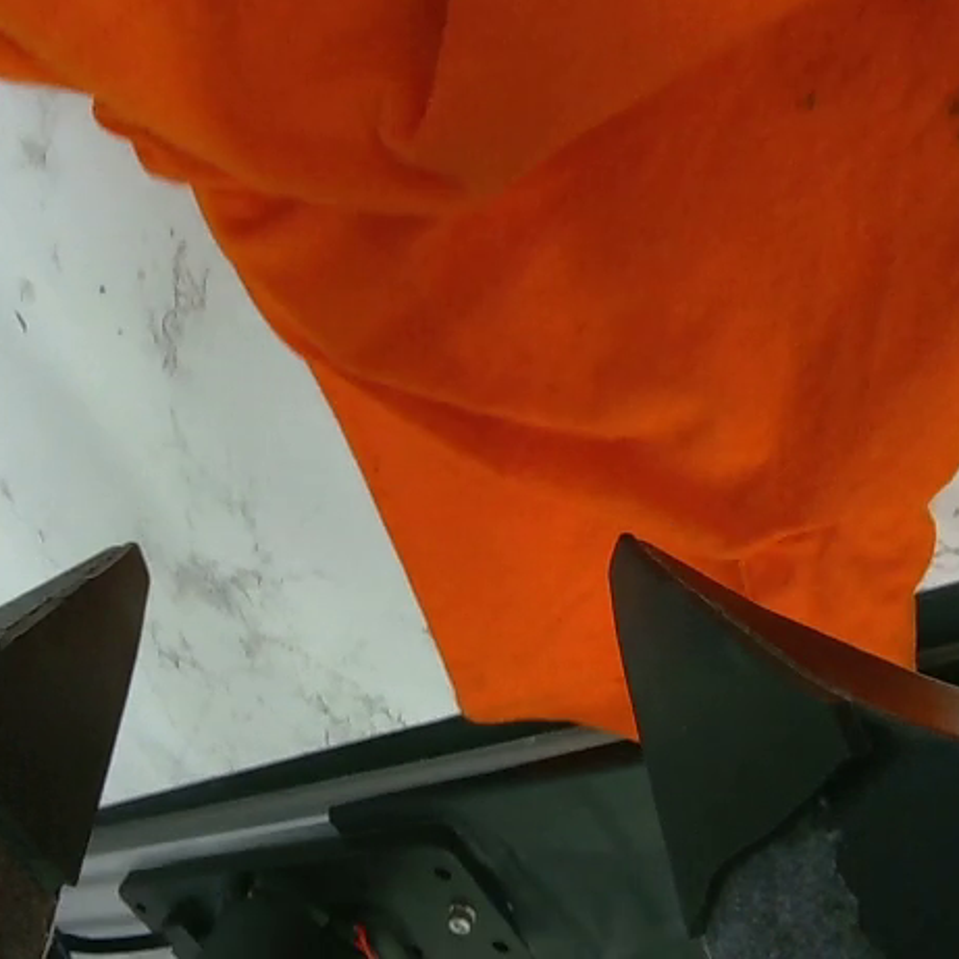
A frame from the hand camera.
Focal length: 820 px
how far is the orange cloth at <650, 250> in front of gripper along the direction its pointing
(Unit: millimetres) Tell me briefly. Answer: Looks like 57 mm.
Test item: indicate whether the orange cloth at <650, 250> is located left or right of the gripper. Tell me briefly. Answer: Confirmed: right.
